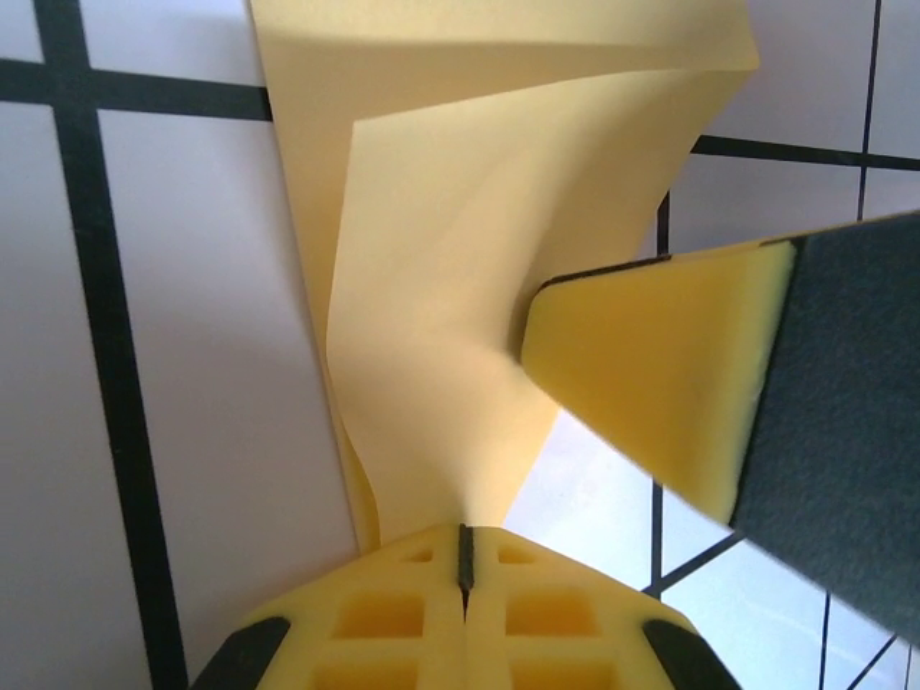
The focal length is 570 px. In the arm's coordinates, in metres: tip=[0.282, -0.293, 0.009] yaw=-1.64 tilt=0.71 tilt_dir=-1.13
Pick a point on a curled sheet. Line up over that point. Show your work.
Curled sheet: at (480, 150)
Going straight down, the gripper lands at: (456, 549)
Offset right in the picture ≈ 0.003 m
Offset up in the picture ≈ 0.064 m
Picture right, in the arm's axes = (cos(yaw), sin(yaw)) = (cos(-1.64), sin(-1.64)) = (-0.069, -0.998)
Picture up, in the arm's axes = (-sin(yaw), cos(yaw)) = (0.998, -0.069)
Move = offset right × picture right + offset up × picture up = 0.003 × (-0.069, -0.998) + 0.064 × (0.998, -0.069) = (0.064, -0.007) m
Target = tip + move = (0.282, -0.293) + (0.064, -0.007) = (0.346, -0.300) m
Distance to move = √(0.064² + (-0.007)²) = 0.064 m
Lined up before moving (within 0.02 m)? 0.064 ≥ 0.02, so no
